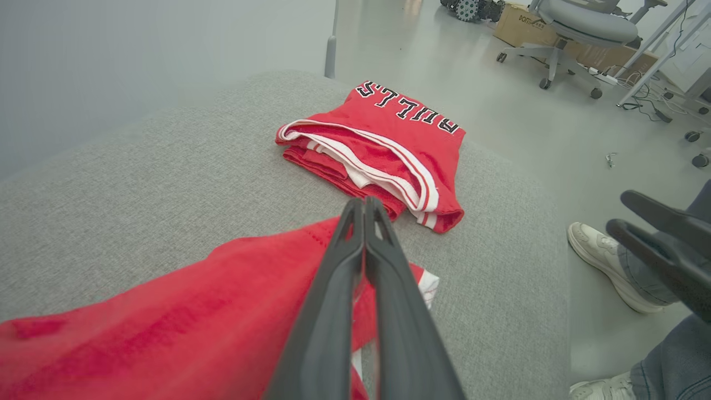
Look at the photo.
Please compare point [447, 144] and point [549, 385] and say which is nearer to the camera.

point [549, 385]

How far do you reckon point [447, 144] is from point [549, 385]?

I'd say 0.228 m.

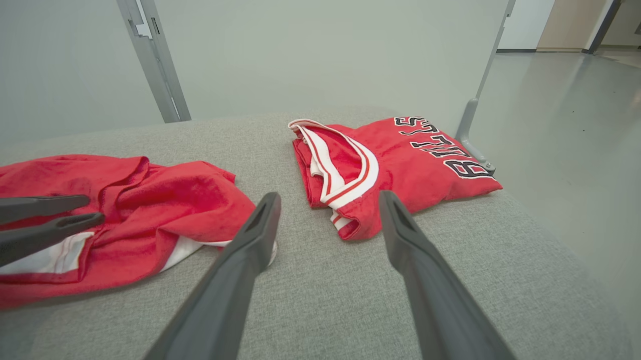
Please compare point [69, 186] and point [80, 122] and say which is nearer to the camera.

point [69, 186]

How far do you reckon point [307, 136] is from point [307, 103]?

I'd say 0.499 m.

